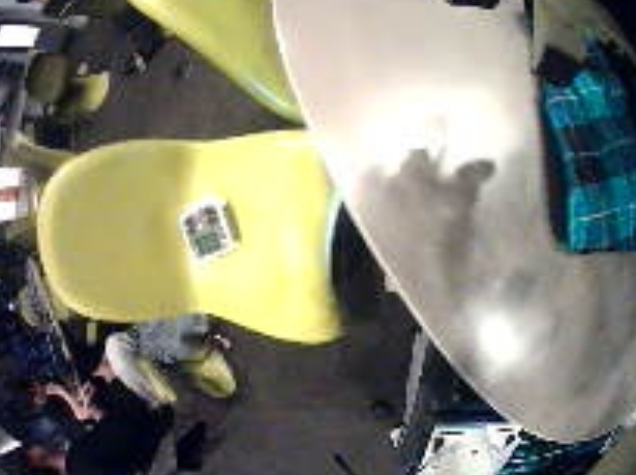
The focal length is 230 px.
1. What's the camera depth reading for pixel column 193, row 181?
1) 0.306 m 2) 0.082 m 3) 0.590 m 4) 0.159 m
3) 0.590 m
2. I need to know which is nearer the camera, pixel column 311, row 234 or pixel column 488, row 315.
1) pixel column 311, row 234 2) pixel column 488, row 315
2) pixel column 488, row 315
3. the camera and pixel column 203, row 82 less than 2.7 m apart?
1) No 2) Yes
2) Yes
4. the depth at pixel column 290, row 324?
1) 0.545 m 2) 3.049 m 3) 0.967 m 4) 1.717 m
1) 0.545 m
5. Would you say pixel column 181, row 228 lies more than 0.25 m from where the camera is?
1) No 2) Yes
2) Yes
